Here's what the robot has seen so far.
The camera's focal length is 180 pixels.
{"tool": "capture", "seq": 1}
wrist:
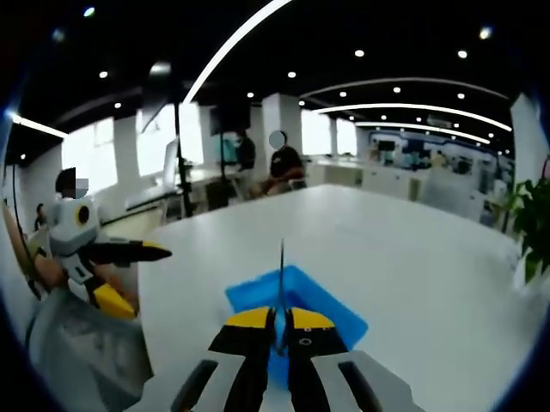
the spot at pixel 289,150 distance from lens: 2.3 m.
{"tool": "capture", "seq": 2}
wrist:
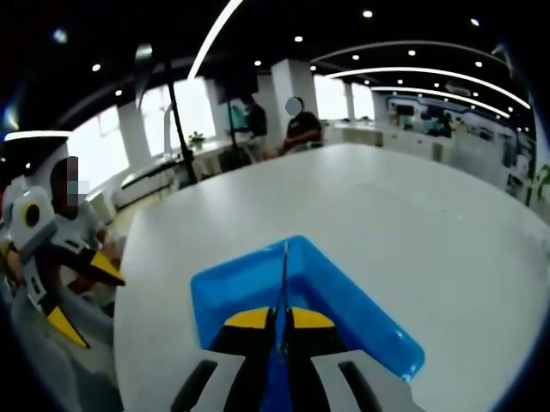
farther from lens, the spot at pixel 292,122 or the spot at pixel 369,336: The spot at pixel 292,122.
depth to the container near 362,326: 0.1 m.
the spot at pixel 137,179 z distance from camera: 0.5 m.
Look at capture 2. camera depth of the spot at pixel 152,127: 2.8 m.
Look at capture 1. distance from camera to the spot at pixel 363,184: 2.6 m.
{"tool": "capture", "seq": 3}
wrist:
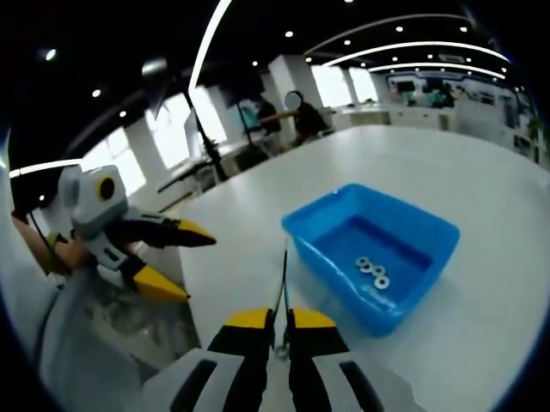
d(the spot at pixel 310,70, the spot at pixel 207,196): 4.0 m.
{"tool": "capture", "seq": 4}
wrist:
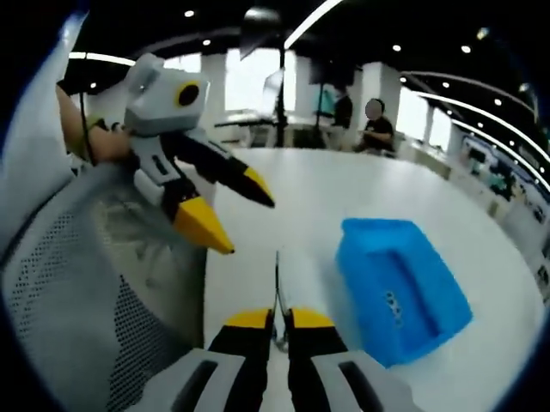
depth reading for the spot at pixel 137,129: 0.1 m.
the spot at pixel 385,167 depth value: 0.6 m.
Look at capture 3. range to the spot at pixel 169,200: 3.6 m.
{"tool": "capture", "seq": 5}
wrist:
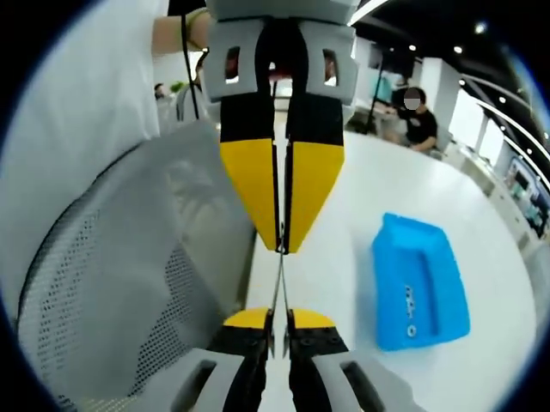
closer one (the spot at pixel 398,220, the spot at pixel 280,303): The spot at pixel 280,303.
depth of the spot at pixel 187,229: 0.2 m.
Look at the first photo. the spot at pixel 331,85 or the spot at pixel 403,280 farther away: The spot at pixel 331,85.
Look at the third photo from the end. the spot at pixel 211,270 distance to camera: 0.3 m.
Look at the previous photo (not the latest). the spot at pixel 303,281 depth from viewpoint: 0.2 m.
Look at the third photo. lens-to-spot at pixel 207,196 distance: 0.6 m.
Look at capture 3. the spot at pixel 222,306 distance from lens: 0.2 m.
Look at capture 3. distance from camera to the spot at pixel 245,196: 0.5 m.
